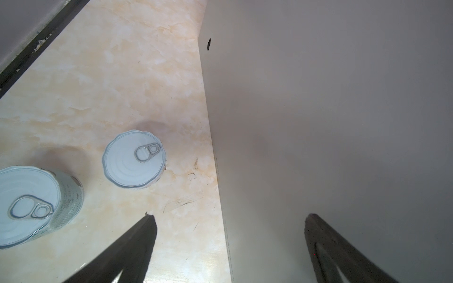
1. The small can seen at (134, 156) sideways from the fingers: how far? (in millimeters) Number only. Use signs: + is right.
-124
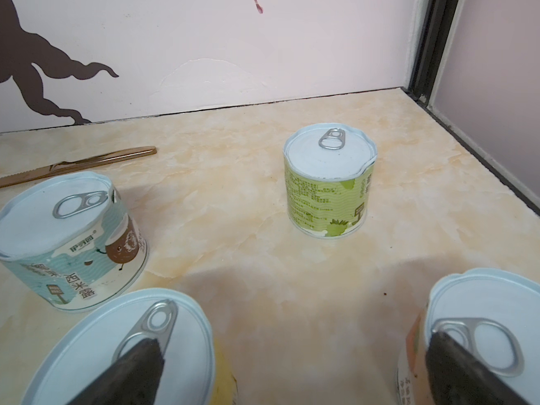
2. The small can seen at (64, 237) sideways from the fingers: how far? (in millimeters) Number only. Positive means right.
-136
